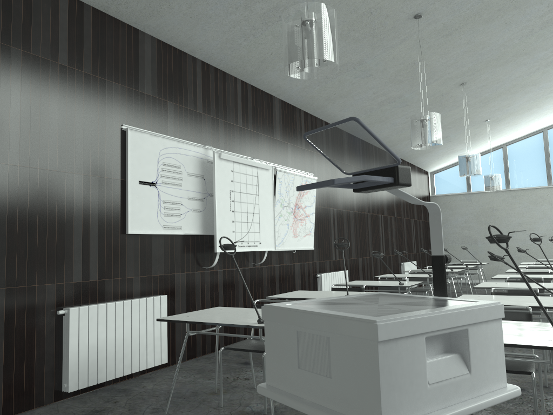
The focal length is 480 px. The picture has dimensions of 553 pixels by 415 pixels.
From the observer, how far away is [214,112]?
219 inches

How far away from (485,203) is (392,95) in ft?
22.7

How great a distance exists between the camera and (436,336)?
1385 mm

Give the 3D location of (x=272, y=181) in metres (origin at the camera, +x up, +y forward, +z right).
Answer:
(0.33, 6.09, -0.05)

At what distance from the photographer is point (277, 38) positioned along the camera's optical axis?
5.48m

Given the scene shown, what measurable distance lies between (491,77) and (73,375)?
7.95m

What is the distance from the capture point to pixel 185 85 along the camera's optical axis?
17.0ft

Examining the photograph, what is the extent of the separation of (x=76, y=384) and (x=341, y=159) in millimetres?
3126

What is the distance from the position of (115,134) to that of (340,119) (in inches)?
192

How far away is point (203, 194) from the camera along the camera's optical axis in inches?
204

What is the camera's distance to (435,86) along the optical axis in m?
8.07

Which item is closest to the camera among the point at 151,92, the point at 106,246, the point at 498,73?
the point at 106,246

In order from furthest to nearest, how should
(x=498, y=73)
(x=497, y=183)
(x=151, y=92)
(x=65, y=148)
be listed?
(x=497, y=183), (x=498, y=73), (x=151, y=92), (x=65, y=148)

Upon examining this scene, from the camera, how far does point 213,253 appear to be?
17.4ft

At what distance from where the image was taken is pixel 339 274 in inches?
314

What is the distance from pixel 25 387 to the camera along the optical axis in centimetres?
343

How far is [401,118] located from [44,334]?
292 inches

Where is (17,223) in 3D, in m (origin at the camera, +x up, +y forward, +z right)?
(-0.11, 3.44, -1.86)

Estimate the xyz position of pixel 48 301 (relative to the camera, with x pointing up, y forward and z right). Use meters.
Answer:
(-0.71, 3.60, -1.72)

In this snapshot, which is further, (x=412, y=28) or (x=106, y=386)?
(x=412, y=28)

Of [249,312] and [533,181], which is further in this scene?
[533,181]

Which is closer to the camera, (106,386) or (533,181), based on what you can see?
(106,386)

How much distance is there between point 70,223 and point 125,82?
4.79 ft
